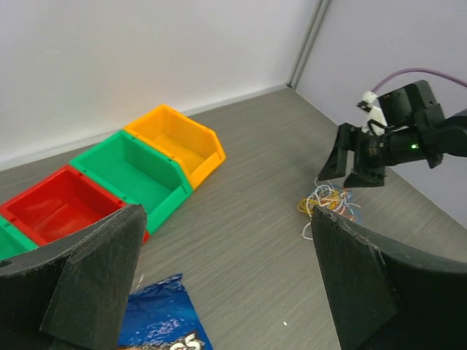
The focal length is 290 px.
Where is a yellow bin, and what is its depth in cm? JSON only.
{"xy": [169, 131], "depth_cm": 64.9}
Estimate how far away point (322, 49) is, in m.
0.850
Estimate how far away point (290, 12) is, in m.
0.762
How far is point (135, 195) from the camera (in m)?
0.547
